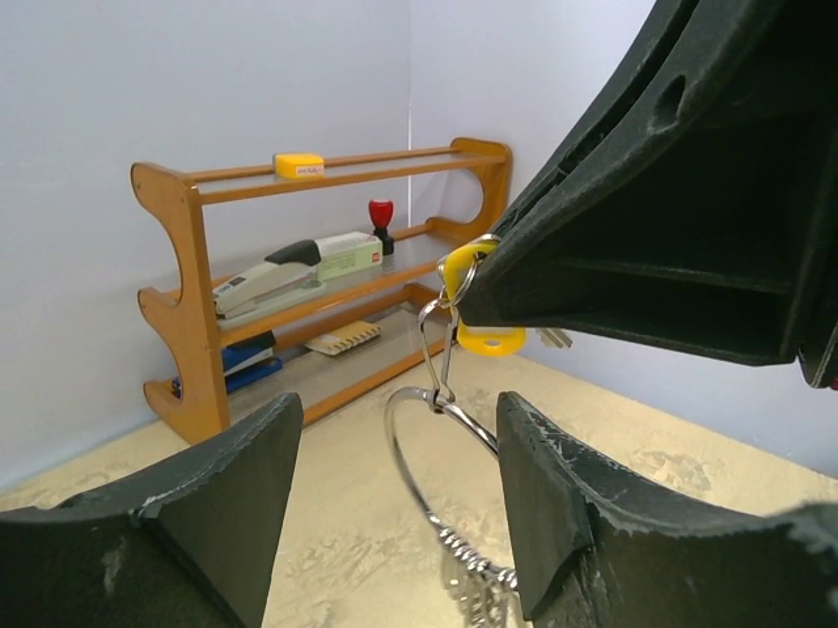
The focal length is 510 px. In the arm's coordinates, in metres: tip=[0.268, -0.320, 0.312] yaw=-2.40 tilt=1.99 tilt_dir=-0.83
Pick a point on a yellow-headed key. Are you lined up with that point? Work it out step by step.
Yellow-headed key: at (485, 340)
Spot straight below the gripper: below the picture
Error right in the picture ~ 0.026 m
Error up in the picture ~ 0.012 m
Picture right, in the arm's axes = (cos(yaw), sin(yaw)) = (cos(-2.40), sin(-2.40)) = (-0.737, -0.675)
Picture up, in the arm's axes = (-sin(yaw), cos(yaw)) = (0.675, -0.737)
Move = error right * picture right + error up * picture up = 0.026 * (-0.737, -0.675) + 0.012 * (0.675, -0.737) = (-0.011, -0.026) m
New position = tip + move = (0.268, -0.320) + (-0.011, -0.026) = (0.257, -0.346) m
Length of the move = sqrt((-0.011)**2 + (-0.026)**2) = 0.028 m
Lined up (within 0.02 m)? 0.028 >= 0.02, so no
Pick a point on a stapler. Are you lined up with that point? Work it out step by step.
Stapler: at (280, 281)
Spot straight below the gripper: below the picture
Error right in the picture ~ -0.144 m
Error up in the picture ~ 0.398 m
Picture right, in the arm's axes = (cos(yaw), sin(yaw)) = (cos(-2.40), sin(-2.40)) = (-0.737, -0.675)
Picture up, in the arm's axes = (-sin(yaw), cos(yaw)) = (0.675, -0.737)
Move = error right * picture right + error up * picture up = -0.144 * (-0.737, -0.675) + 0.398 * (0.675, -0.737) = (0.375, -0.196) m
New position = tip + move = (0.268, -0.320) + (0.375, -0.196) = (0.643, -0.516) m
Length of the move = sqrt(0.375**2 + (-0.196)**2) = 0.423 m
Lined up (within 0.02 m)? 0.423 >= 0.02, so no
